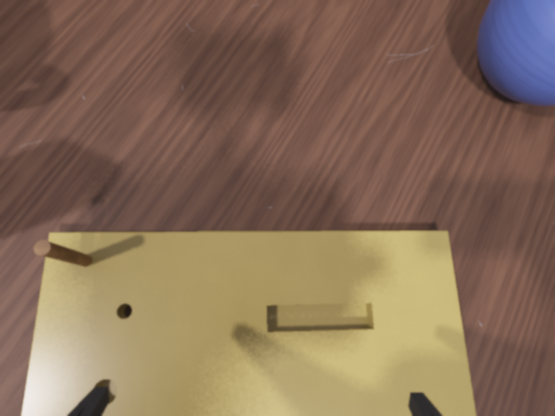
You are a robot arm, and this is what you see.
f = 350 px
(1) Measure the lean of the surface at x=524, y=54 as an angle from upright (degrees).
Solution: 11 deg
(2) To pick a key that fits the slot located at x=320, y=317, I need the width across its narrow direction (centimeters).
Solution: 1 cm
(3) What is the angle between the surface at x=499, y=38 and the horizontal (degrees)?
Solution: 90 deg
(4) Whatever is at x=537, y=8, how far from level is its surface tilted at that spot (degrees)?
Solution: 62 deg
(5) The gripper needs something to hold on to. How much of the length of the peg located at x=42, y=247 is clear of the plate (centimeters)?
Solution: 3 cm
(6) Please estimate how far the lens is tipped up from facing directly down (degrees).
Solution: 16 deg
